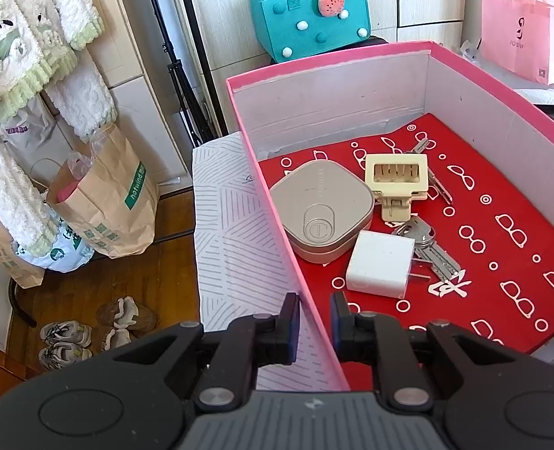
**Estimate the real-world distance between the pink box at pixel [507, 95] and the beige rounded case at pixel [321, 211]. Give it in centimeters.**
I'd say 18.2 cm.

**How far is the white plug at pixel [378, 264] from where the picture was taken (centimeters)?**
The camera is 21.8 cm from the white plug at pixel [378, 264].

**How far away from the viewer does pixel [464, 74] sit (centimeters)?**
Around 24.5 cm.

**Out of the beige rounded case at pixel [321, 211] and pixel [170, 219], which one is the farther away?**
Pixel [170, 219], I'd say.

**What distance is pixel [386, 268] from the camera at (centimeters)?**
Pixel [386, 268] sits about 21.5 cm away.

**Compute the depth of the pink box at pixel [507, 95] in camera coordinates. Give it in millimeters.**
Close to 204 mm.

